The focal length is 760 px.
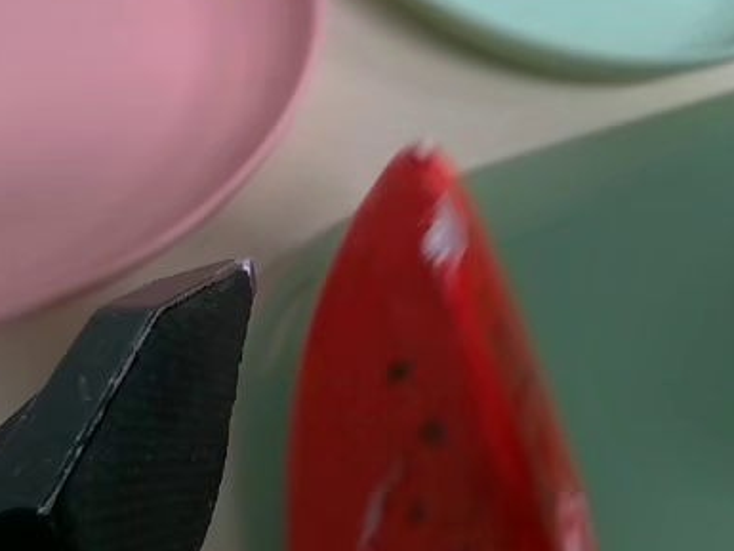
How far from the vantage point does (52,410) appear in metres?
0.067

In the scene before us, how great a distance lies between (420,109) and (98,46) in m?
0.104

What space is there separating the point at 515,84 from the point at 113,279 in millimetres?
136

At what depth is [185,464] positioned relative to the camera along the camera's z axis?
81 millimetres

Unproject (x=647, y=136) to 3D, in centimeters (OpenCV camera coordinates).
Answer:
(9.1, -4.5, 23.3)

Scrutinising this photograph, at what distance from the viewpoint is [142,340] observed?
0.237ft

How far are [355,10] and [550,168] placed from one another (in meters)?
0.088

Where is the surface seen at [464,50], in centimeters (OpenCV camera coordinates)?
(3.3, -7.6, 24.7)

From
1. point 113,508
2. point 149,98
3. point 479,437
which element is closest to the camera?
point 113,508

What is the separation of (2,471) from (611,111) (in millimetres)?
217

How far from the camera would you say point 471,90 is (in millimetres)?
240

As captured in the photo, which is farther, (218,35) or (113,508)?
(218,35)

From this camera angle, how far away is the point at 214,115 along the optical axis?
8.87 inches

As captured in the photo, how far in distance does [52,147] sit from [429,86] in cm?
11.4

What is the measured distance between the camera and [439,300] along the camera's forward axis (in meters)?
0.108

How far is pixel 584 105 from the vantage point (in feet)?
0.783

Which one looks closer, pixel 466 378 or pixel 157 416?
pixel 157 416

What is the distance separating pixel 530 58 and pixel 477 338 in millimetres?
160

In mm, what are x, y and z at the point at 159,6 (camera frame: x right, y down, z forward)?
(-68, -89, 251)

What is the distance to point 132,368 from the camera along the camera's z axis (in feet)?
0.230

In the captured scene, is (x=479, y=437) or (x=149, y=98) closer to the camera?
(x=479, y=437)

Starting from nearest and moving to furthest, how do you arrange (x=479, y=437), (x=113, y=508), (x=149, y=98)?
(x=113, y=508)
(x=479, y=437)
(x=149, y=98)

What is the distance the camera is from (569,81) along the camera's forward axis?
243mm
